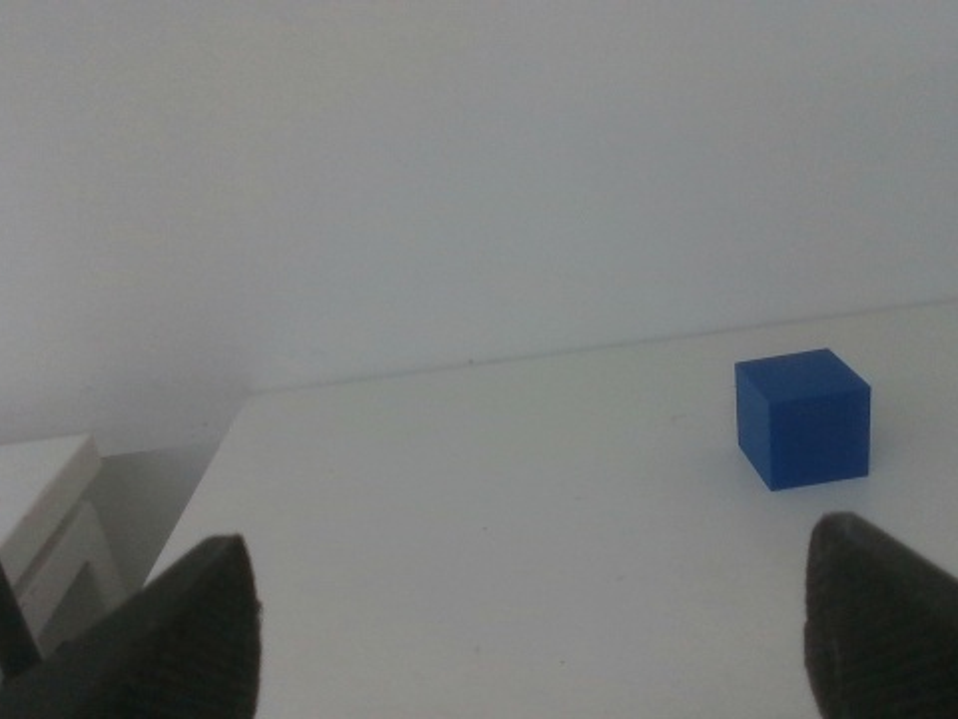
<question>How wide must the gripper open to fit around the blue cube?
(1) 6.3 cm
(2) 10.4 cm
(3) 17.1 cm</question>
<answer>(1)</answer>
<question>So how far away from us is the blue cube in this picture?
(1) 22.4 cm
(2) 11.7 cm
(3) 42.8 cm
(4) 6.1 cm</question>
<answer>(3)</answer>
